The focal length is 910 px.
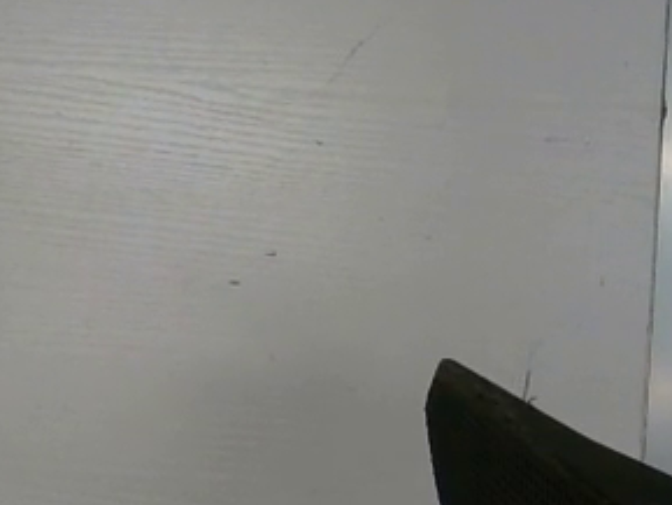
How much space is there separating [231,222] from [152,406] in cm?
9.5

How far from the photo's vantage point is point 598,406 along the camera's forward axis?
17.20 inches

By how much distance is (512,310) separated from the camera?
0.44m

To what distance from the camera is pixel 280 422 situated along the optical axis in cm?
42.5

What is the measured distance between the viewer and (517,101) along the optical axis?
1.473ft

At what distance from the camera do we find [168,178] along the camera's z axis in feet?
1.42

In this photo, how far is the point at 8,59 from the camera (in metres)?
0.43

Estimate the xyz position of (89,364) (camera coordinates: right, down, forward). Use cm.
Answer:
(-11.7, 5.3, 42.0)

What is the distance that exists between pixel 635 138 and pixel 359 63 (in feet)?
0.44

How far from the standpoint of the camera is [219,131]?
43.7 centimetres

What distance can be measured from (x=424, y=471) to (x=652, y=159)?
17.9cm

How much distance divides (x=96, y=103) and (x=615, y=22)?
249 mm

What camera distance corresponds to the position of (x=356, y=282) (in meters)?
0.43

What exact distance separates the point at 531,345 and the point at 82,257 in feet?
0.70

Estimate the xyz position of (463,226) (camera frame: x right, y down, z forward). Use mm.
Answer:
(58, -12, 441)

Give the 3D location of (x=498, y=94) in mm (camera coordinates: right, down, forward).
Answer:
(75, -74, 449)

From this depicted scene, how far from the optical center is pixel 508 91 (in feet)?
1.47

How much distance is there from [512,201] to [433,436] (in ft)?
1.00
